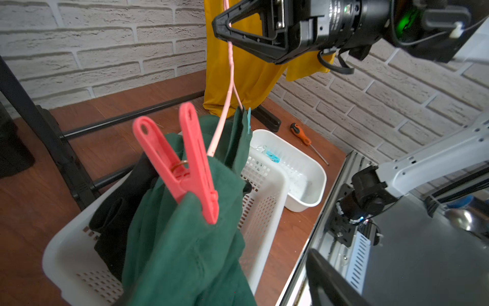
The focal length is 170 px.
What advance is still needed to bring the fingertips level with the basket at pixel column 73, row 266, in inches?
3.0 in.
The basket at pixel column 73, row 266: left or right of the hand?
Left.
